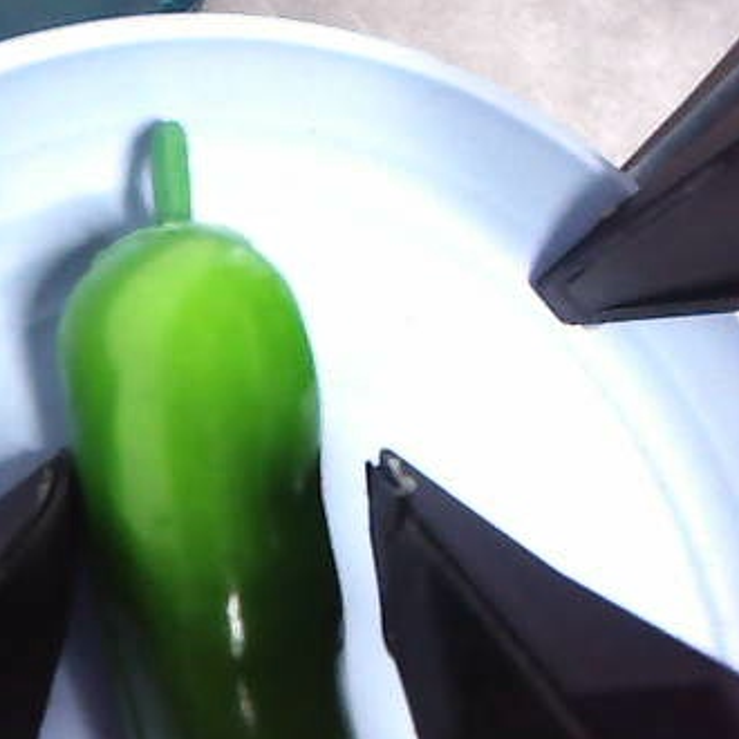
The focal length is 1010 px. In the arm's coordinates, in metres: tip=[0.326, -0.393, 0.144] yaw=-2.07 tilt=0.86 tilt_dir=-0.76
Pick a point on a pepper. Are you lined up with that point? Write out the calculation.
Pepper: at (198, 415)
Going straight down, the gripper lands at: (224, 486)
Gap right in the picture ≈ -0.008 m
Gap up in the picture ≈ 0.002 m
Picture right, in the arm's axes = (cos(yaw), sin(yaw)) = (cos(-2.07), sin(-2.07)) = (-0.479, -0.878)
Picture up, in the arm's axes = (-sin(yaw), cos(yaw)) = (0.878, -0.479)
Move = gap right × picture right + gap up × picture up = -0.008 × (-0.479, -0.878) + 0.002 × (0.878, -0.479) = (0.006, 0.006) m
Target = tip + move = (0.326, -0.393) + (0.006, 0.006) = (0.332, -0.387) m
Length of the move = √(0.006² + 0.006²) = 0.008 m
Lined up (within 0.02 m)? 0.008 < 0.02, so yes
